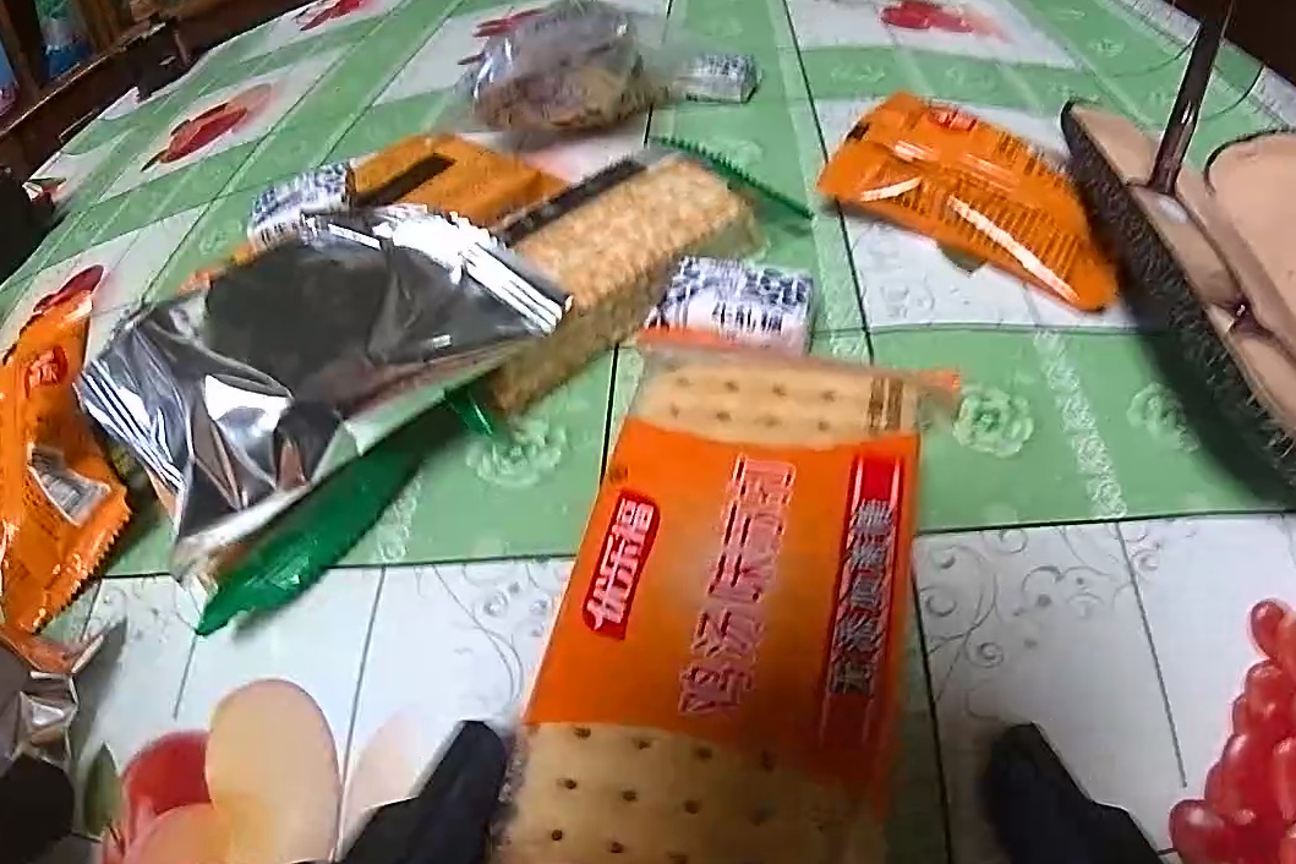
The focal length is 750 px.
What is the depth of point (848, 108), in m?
0.249
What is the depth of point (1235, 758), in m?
0.116
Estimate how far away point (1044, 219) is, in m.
0.186
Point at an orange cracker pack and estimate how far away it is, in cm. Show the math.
Position in the image: (711, 718)
Edge pixels: (551, 635), (898, 675)
Size in the image = sqrt((898 - 551)^2 + (675 - 635)^2) = 349 px
True size ≈ 5.8 cm
Depth = focal length * true size / size in the image = 750 * 5.8 / 349 = 12.5 cm
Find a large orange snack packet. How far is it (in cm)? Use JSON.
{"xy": [923, 165], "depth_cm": 19.3}
